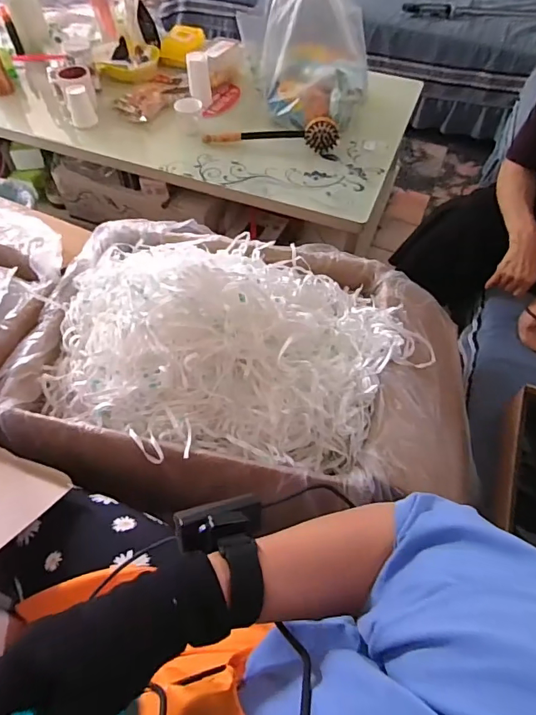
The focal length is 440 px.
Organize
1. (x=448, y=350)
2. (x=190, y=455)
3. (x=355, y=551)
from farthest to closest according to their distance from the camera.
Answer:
(x=448, y=350) → (x=190, y=455) → (x=355, y=551)

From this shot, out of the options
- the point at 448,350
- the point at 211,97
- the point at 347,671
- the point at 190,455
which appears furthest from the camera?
the point at 211,97

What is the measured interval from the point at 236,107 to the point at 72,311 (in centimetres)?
92.2

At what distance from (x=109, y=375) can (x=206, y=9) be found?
198.5 centimetres

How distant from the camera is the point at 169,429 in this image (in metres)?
0.639

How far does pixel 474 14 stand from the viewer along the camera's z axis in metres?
1.581

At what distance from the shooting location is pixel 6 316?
2.380 ft

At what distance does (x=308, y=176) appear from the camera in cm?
115.7

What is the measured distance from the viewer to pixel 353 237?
3.655 ft

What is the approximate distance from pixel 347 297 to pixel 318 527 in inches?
19.76

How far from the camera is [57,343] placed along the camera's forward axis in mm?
740

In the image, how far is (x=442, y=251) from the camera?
1044 mm

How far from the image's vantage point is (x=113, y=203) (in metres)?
1.368

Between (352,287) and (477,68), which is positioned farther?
(477,68)

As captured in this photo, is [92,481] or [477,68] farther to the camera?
[477,68]

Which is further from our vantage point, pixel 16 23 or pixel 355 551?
pixel 16 23

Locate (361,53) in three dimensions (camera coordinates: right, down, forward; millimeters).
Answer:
(238, -776, 1112)

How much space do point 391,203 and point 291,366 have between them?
4.096ft

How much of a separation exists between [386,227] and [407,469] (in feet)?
4.010

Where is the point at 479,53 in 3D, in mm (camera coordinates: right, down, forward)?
(782, -1125, 1613)

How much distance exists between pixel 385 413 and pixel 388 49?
1.732 metres

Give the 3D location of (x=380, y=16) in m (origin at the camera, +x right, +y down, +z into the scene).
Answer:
(0.434, -1.315, 1.679)

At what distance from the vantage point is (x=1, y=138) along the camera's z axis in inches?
53.73
